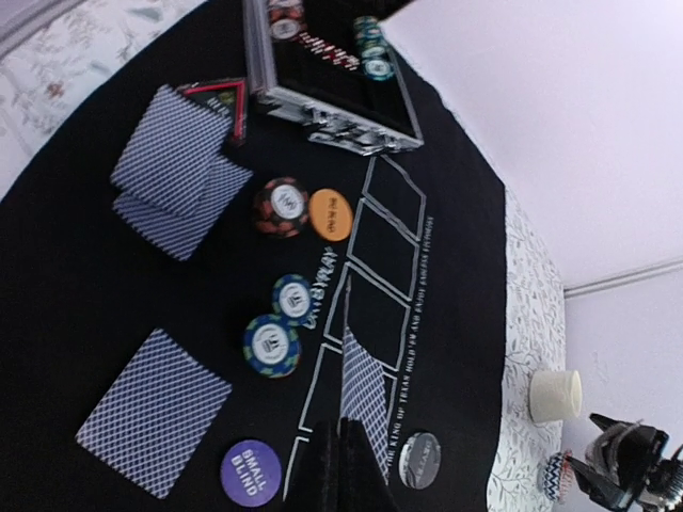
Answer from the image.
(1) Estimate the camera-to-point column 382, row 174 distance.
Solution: 39.8 centimeters
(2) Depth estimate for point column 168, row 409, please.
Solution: 18.1 centimeters
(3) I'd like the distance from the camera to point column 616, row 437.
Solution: 22.2 centimeters
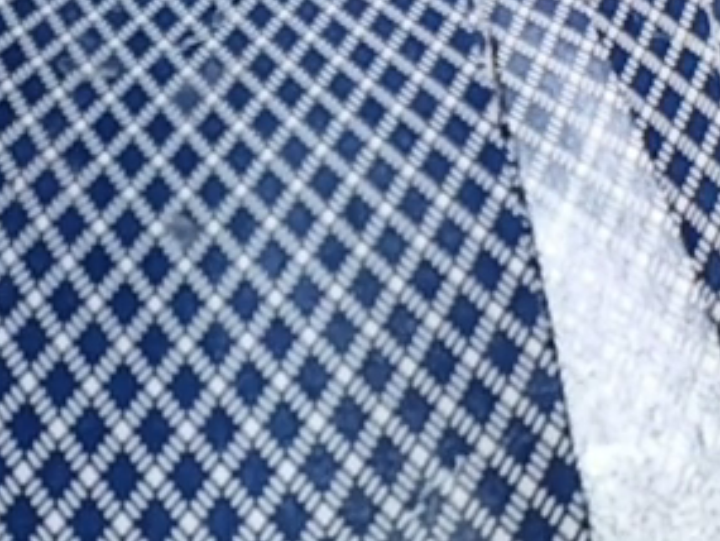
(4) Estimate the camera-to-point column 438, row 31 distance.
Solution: 7.1 centimeters
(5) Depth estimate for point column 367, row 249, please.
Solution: 6.2 centimeters
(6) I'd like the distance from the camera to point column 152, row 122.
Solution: 6.4 centimeters
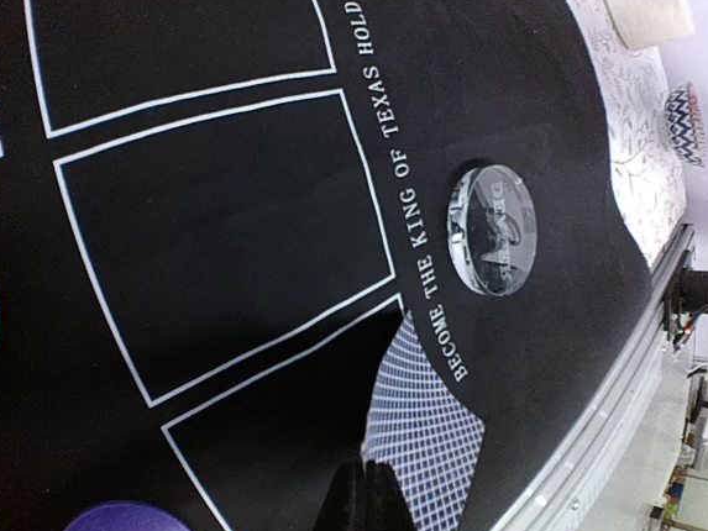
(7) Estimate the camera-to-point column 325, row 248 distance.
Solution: 13.6 centimeters
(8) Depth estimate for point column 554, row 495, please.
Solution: 25.8 centimeters
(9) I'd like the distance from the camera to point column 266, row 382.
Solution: 12.4 centimeters
